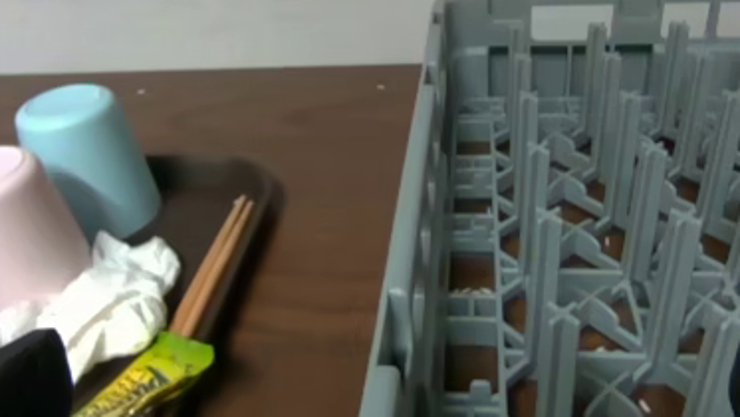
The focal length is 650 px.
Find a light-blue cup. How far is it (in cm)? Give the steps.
Pixel: (74, 128)
Edge pixels: (53, 90), (126, 235)
Apparent size = √((126 - 53)² + (235 - 90)²) = 162 px
Real size ≈ 9.9 cm
Distance from the camera = focal length · real size / apparent size = 650 · 9.9 / 162 = 39.7 cm
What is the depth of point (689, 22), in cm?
47.7
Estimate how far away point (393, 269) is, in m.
0.216
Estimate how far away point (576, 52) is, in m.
0.477
